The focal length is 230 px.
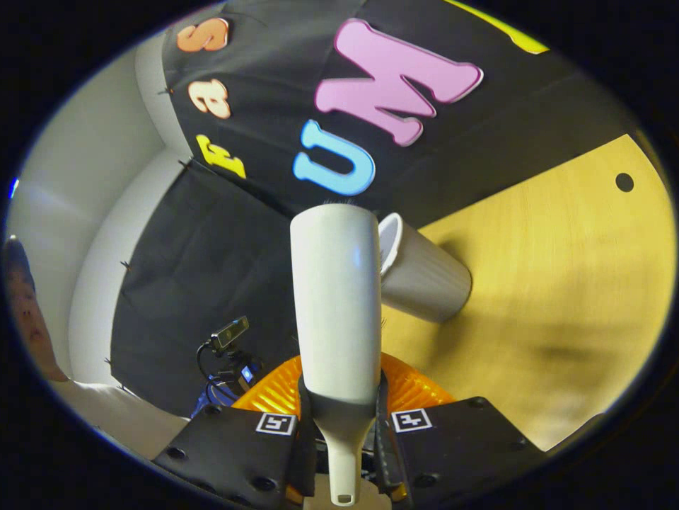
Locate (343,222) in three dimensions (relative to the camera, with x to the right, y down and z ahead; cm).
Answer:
(0.2, -1.4, 8.7)

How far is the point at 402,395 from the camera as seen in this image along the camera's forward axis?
7.9cm

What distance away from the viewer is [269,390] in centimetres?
8.2

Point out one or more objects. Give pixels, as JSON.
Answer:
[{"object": "yellow wooden desktop", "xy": [554, 282]}, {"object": "bin", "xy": [424, 273]}]

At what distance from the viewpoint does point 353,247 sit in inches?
3.43

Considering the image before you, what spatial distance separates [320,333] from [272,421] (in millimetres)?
43

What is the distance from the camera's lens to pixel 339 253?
0.086m

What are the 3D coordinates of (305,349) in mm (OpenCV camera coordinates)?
(-13, 43, 87)

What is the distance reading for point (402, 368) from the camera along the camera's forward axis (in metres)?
0.098

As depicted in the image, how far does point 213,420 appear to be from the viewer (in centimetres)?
5.1

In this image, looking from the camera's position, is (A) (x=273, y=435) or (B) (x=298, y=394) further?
(B) (x=298, y=394)

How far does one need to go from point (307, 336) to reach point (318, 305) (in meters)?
0.016

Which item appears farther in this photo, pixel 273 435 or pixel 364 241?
pixel 364 241

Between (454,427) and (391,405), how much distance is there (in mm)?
31

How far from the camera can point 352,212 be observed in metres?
0.088

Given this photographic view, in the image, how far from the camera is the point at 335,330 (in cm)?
8.3

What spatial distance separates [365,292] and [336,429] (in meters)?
0.078
